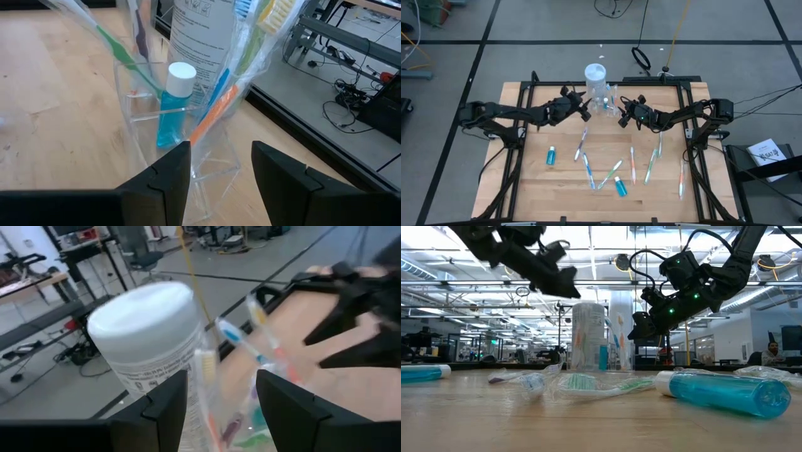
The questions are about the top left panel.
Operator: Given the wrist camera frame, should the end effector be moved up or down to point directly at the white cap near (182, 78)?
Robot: up
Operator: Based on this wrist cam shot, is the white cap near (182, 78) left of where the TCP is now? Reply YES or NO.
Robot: YES
